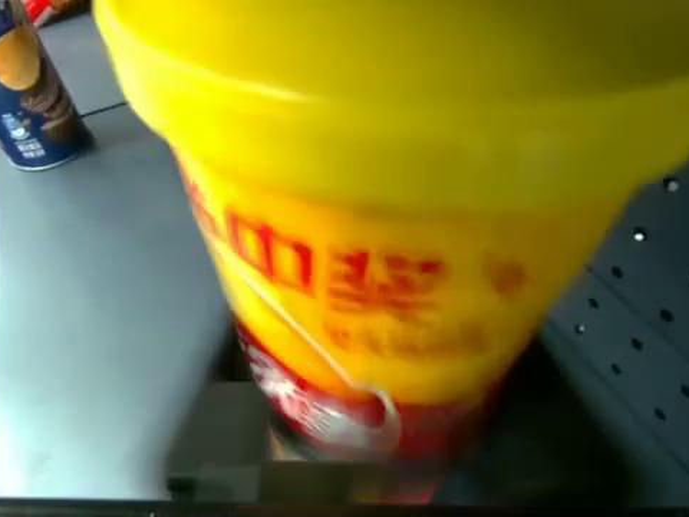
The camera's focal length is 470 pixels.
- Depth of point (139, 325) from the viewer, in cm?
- Its depth is about 27.5 centimeters.
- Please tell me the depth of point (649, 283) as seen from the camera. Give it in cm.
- I'd estimate 19.8 centimeters.
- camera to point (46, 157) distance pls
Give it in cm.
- The camera is 36.6 centimeters from point (46, 157).
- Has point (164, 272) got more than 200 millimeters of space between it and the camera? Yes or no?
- Yes.
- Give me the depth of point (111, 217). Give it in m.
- About 0.334 meters from the camera.
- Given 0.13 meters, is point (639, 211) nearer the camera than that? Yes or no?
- No.
